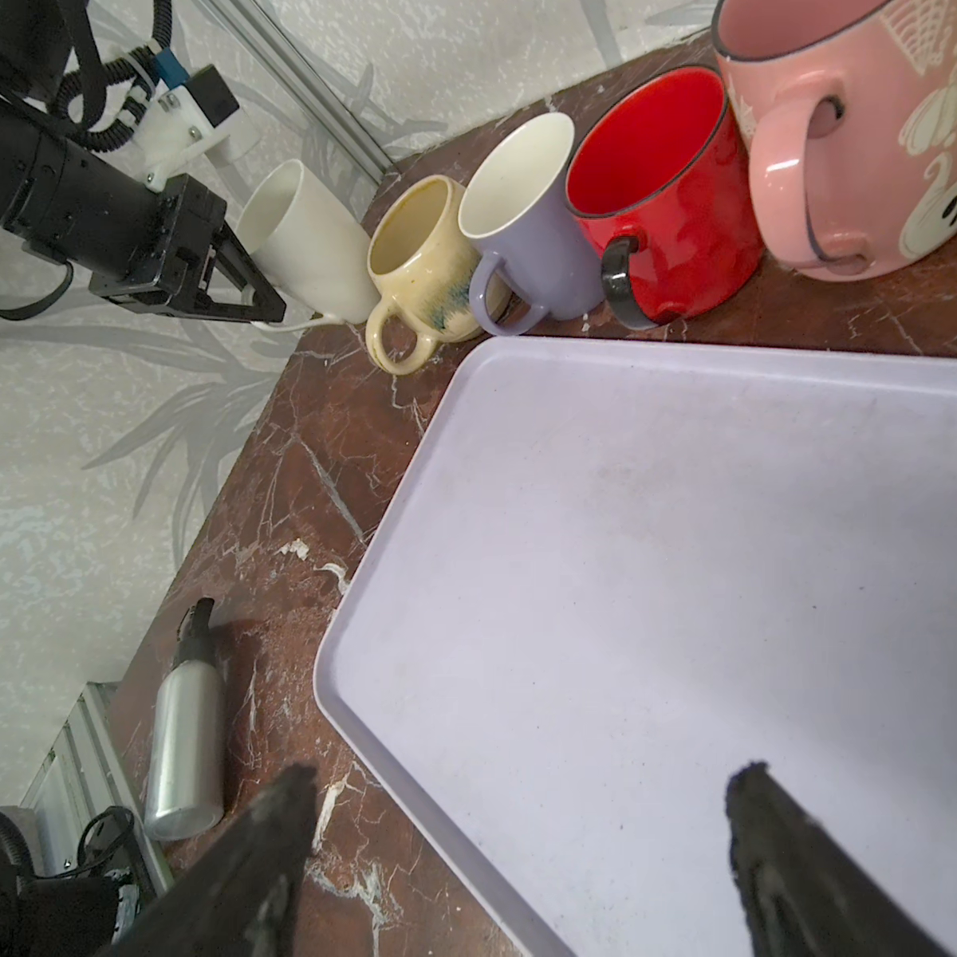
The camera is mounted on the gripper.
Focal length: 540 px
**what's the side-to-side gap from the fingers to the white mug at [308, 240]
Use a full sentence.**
The side-to-side move that centers the gripper on the white mug at [308, 240] is 5.7 in left.

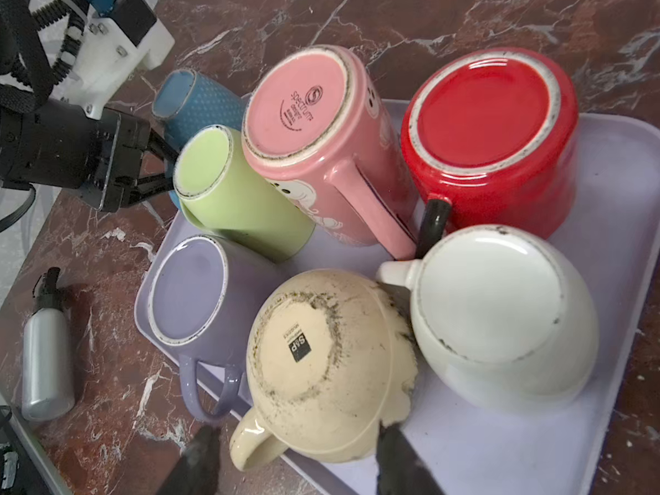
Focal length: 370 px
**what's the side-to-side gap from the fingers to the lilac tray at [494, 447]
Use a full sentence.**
The side-to-side move that centers the gripper on the lilac tray at [494, 447] is 4.5 in right.

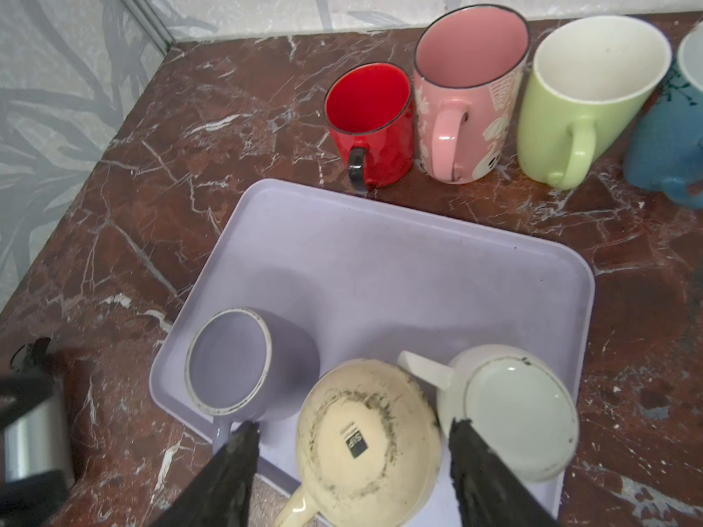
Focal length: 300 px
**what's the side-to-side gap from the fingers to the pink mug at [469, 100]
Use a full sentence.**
The side-to-side move that centers the gripper on the pink mug at [469, 100] is 3.6 in right.

